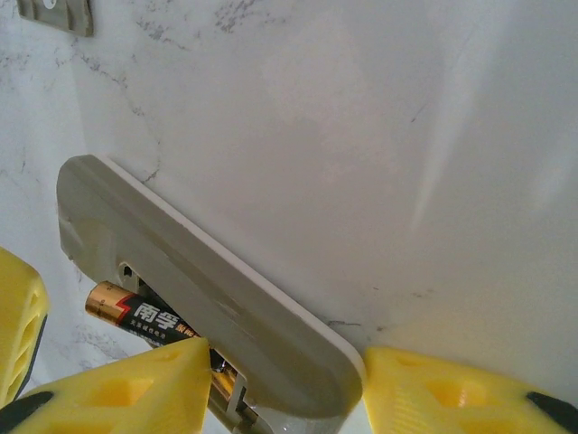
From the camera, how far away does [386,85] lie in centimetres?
7.0

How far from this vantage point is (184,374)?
7.3cm

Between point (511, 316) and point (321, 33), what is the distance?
0.224ft

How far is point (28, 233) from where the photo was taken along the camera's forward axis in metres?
0.233

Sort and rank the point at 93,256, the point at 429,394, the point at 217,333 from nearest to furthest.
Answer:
the point at 429,394 < the point at 217,333 < the point at 93,256

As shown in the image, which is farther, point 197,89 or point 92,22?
point 92,22

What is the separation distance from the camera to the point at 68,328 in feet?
0.776

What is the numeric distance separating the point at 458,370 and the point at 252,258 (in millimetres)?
61

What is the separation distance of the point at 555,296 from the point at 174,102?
0.351 ft

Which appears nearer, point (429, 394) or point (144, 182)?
point (429, 394)

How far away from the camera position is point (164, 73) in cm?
10.8

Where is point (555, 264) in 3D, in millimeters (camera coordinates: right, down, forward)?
(46, 8, 61)

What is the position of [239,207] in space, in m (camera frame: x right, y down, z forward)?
(-0.014, -0.004, 0.104)

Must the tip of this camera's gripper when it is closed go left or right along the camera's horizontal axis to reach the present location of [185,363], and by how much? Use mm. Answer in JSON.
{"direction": "left", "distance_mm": 23}

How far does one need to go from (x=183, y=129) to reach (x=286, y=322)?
66 millimetres

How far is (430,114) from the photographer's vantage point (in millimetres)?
66

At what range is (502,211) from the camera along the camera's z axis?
6.4 centimetres

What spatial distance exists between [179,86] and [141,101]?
2.2 cm

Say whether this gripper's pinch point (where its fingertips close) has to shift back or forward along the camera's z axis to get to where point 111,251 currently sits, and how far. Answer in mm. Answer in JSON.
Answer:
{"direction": "forward", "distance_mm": 20}

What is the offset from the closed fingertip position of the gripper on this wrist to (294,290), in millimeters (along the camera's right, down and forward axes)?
(1, -16, 7)

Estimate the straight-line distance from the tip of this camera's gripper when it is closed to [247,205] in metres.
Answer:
0.043

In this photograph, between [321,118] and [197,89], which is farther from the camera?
[197,89]

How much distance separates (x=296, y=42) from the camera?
0.260ft

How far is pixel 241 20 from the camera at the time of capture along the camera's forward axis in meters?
0.086

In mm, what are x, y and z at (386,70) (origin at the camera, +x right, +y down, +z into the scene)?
(19, -29, 69)

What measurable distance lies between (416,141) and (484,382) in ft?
0.159

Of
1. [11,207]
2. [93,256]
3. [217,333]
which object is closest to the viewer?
[217,333]
